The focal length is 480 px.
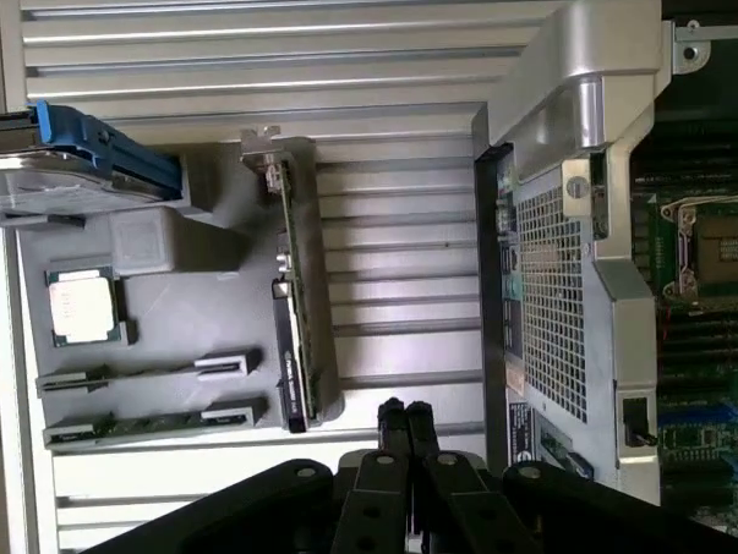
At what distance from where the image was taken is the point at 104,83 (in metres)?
0.352

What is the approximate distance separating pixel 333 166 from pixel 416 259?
0.300ft

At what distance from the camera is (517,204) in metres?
0.302

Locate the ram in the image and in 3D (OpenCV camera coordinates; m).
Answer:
(229, 412), at (-0.095, 0.093, 0.326)

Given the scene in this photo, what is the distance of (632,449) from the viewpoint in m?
0.190

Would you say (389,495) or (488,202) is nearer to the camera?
(389,495)

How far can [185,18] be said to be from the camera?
0.351 meters

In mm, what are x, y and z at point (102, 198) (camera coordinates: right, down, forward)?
(-156, -46, 280)

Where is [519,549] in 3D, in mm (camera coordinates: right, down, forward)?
(23, 42, 72)

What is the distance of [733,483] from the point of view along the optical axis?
34.3 centimetres

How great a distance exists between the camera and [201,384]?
0.343 m

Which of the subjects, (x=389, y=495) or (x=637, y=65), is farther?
(x=637, y=65)

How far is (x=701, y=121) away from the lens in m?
0.332

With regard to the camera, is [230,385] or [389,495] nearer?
[389,495]

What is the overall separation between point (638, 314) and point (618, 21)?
11.5 cm

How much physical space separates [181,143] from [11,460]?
267mm

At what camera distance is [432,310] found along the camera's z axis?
0.356m

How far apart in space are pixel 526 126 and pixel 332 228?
6.15 inches

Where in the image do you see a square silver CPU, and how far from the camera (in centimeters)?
(82, 310), 32.9 centimeters
